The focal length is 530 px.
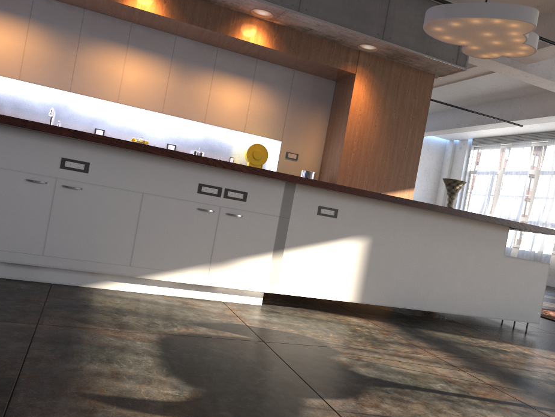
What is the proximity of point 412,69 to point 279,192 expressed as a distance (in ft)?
11.6

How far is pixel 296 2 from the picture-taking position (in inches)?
214

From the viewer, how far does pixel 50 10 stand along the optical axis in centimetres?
567

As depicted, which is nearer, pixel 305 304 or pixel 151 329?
pixel 151 329

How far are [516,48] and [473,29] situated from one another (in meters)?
0.59

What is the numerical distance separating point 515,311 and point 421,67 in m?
3.24

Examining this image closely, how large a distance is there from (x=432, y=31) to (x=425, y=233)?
6.92ft

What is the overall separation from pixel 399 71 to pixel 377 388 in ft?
16.0

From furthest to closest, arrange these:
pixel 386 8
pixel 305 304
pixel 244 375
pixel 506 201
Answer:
pixel 506 201, pixel 386 8, pixel 305 304, pixel 244 375

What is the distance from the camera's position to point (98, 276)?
3.48m

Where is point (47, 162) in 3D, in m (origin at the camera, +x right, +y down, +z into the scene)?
(-1.39, -0.28, 3.29)

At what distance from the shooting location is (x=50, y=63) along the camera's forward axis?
5.70 m

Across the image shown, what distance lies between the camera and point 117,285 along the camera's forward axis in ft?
11.6

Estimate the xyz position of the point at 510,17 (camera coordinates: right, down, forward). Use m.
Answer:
(1.99, -1.62, 4.46)

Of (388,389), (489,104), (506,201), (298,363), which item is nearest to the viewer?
(388,389)

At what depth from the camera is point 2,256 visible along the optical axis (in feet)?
10.7

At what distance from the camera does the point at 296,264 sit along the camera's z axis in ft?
12.7

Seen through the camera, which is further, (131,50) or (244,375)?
(131,50)

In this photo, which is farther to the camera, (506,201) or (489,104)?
(506,201)

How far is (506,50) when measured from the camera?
5173 millimetres

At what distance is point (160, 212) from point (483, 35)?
3456 millimetres

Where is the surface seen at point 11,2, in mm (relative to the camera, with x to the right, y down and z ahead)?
(-2701, -2085, 5551)

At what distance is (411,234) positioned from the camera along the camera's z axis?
417cm
